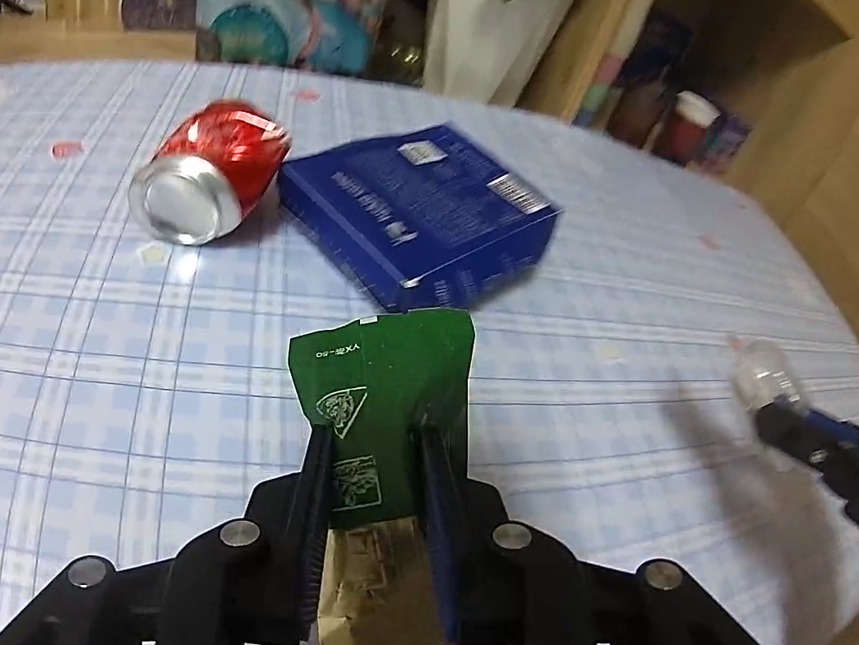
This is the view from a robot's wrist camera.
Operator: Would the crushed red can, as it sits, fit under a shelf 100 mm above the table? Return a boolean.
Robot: true
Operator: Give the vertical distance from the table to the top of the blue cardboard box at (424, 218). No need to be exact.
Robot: 43 mm
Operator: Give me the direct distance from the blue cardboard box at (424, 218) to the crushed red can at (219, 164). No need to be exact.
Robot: 117 mm
